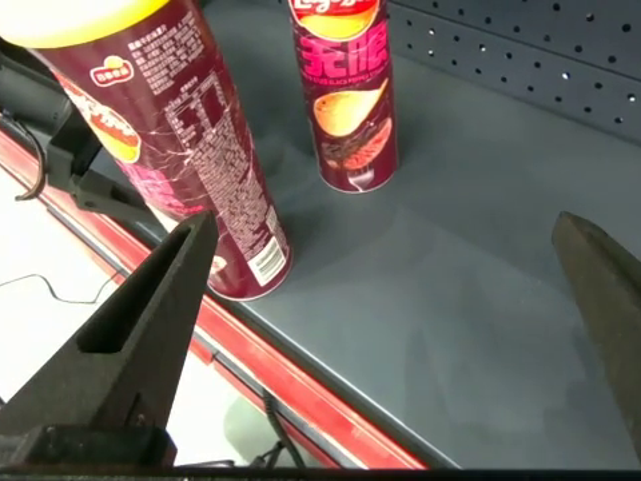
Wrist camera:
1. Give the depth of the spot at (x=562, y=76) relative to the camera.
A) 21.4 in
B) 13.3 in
B) 13.3 in
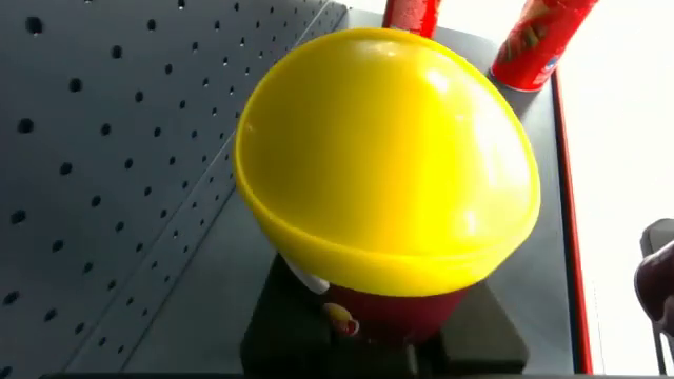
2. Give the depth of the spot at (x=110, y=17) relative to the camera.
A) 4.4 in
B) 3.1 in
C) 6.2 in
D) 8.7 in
C) 6.2 in
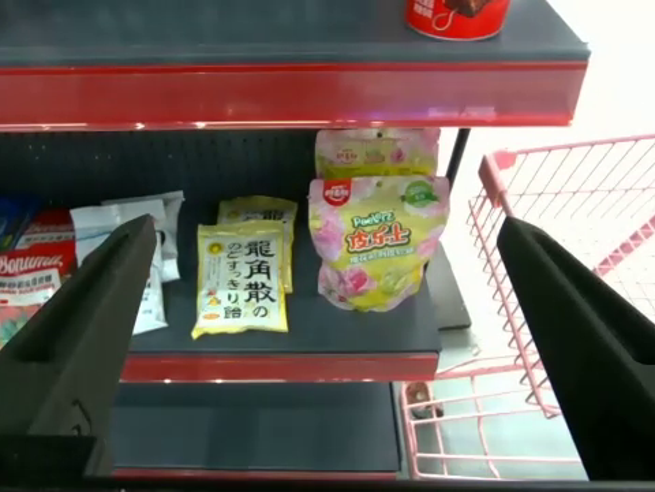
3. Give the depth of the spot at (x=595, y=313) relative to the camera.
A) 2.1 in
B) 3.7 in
B) 3.7 in
